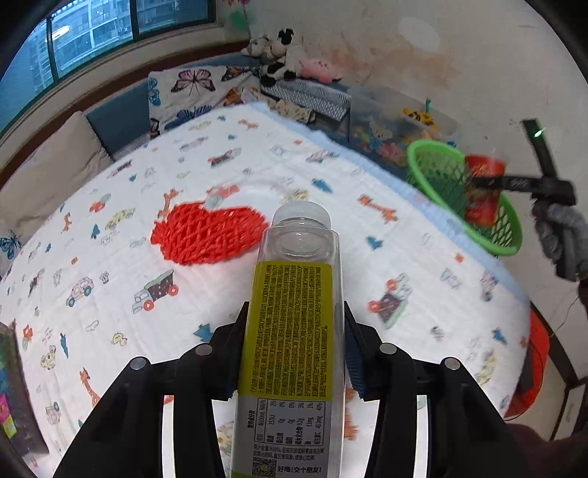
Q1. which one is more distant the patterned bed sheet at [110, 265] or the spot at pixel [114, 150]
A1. The spot at pixel [114, 150].

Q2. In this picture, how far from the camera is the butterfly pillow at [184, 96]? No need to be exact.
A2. 75 cm.

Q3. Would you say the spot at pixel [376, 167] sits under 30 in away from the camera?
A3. Yes.

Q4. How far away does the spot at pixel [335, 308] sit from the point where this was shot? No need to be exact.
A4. 10 cm.

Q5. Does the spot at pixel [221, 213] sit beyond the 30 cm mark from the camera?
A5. No.

